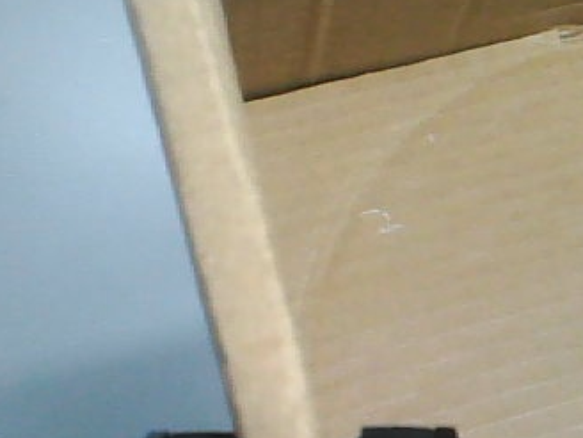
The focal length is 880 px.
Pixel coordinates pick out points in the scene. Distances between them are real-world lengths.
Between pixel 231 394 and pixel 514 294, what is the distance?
0.227 metres

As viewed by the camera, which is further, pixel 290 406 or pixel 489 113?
pixel 489 113

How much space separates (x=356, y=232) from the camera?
1.028ft

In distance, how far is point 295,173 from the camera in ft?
1.041

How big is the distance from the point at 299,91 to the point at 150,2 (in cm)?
23.0

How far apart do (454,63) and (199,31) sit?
0.816ft

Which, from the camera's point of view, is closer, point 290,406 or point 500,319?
point 290,406

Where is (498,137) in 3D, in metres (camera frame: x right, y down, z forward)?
(0.076, -0.030, 0.330)

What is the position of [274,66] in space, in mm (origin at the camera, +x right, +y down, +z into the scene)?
(-6, -53, 309)

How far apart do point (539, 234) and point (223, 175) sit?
0.240 m

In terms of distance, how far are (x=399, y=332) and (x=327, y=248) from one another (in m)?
0.039

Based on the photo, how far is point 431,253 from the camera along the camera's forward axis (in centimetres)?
31.2

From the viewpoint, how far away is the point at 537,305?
0.307 meters

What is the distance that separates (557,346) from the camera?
302mm

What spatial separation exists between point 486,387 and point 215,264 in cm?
21.1

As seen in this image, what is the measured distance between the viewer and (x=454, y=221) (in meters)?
0.318

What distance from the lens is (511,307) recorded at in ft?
1.001

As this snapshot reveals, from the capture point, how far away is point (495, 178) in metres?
0.326

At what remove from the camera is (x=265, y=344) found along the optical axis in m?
0.097

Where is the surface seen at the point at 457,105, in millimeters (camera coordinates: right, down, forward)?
(61, -42, 332)

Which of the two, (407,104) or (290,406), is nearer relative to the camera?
(290,406)
